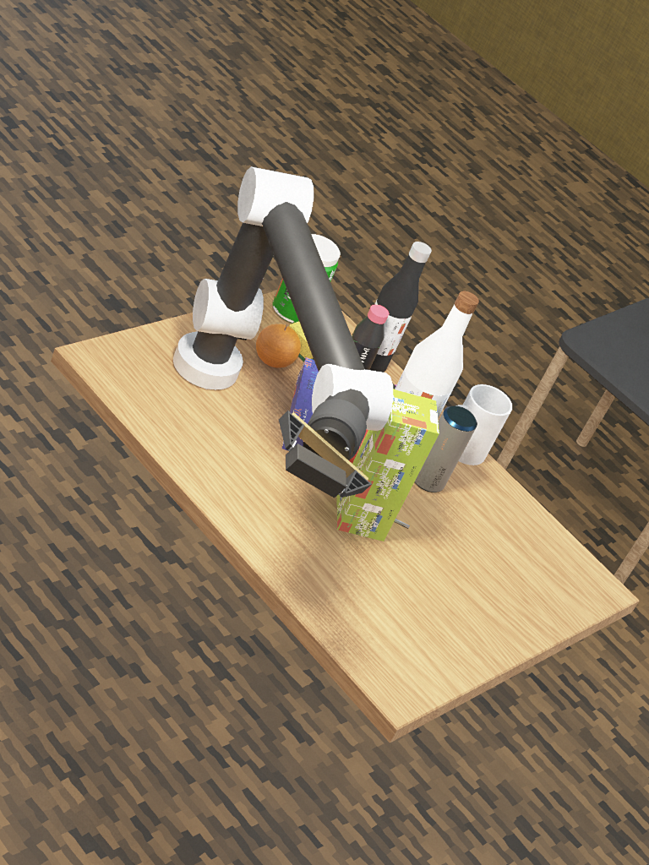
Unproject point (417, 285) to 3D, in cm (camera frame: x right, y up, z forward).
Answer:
(14.3, 22.6, 258.8)

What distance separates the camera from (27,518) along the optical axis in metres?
3.362

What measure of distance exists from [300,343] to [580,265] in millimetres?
2414

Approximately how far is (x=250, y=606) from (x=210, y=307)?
43.56 inches

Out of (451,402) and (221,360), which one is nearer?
(221,360)

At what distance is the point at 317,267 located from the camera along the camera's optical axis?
225.1cm

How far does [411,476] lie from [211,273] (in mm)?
1993

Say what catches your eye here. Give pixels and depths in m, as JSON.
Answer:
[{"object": "bottle", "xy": [400, 302], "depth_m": 2.586}, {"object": "can", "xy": [446, 448], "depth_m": 2.442}]

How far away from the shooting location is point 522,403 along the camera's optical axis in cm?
424.1

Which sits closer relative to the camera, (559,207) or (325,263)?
(325,263)

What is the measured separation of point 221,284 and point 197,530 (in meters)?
1.170

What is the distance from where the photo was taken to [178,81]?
4854mm

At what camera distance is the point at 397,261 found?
178.57 inches

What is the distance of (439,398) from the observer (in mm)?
2433

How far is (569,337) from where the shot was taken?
12.016 ft

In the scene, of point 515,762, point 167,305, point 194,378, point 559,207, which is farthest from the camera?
point 559,207

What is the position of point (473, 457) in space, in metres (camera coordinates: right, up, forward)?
(0.228, -0.038, 2.574)

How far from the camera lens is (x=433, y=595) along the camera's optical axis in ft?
7.669
